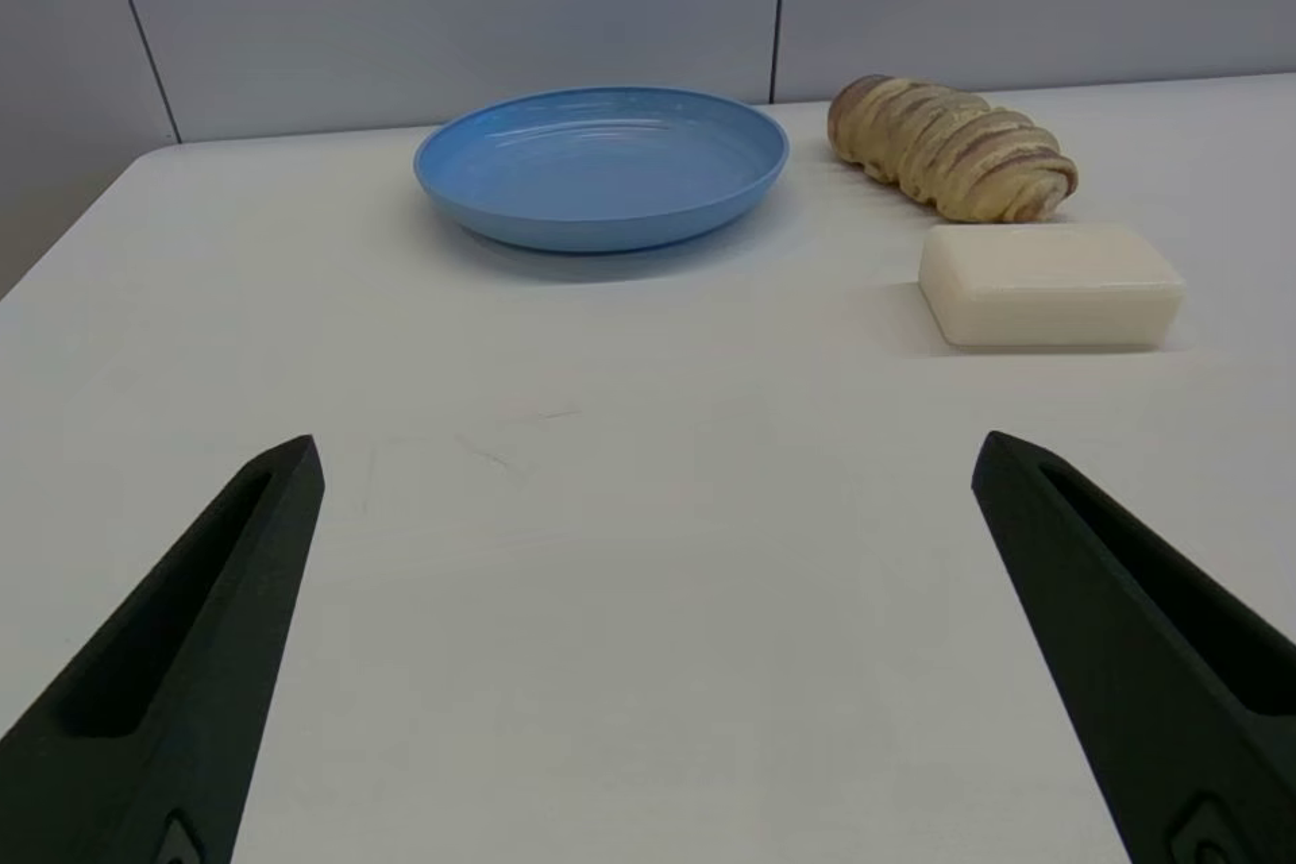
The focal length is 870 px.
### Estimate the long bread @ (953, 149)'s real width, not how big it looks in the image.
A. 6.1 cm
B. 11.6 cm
A. 6.1 cm

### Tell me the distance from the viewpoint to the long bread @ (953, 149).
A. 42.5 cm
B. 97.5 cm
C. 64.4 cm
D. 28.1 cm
A. 42.5 cm

